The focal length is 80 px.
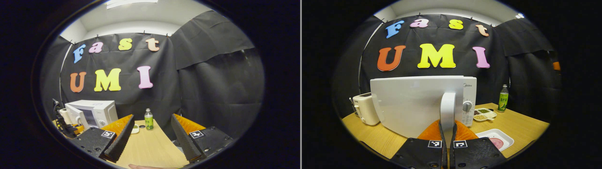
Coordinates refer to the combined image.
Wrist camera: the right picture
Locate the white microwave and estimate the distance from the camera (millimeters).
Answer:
(469, 95), 264 millimeters

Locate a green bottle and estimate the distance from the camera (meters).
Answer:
(503, 99), 0.403 meters

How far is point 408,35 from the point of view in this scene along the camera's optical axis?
0.57m

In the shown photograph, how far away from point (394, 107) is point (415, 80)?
0.10 m

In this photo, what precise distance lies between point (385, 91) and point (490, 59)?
93.8 centimetres

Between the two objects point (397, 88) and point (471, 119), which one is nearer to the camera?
point (397, 88)

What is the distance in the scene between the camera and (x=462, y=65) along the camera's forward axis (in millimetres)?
703

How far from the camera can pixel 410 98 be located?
140 millimetres

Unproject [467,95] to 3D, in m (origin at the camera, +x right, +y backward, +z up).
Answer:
(0.053, -0.263, -0.044)

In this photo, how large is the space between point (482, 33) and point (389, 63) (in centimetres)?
117.4

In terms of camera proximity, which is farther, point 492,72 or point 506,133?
point 492,72

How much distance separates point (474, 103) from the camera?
273mm

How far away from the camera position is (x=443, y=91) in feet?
0.46

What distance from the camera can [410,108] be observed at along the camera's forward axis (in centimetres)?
14.2

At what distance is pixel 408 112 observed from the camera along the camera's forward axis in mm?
143

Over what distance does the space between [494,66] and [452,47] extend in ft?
1.78

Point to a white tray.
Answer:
(506, 139)

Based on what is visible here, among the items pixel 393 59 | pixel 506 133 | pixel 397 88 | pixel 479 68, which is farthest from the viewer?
pixel 479 68

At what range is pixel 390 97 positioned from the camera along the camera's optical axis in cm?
13.9

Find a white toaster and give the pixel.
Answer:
(366, 108)

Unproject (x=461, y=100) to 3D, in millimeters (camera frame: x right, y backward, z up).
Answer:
(17, -141, -34)
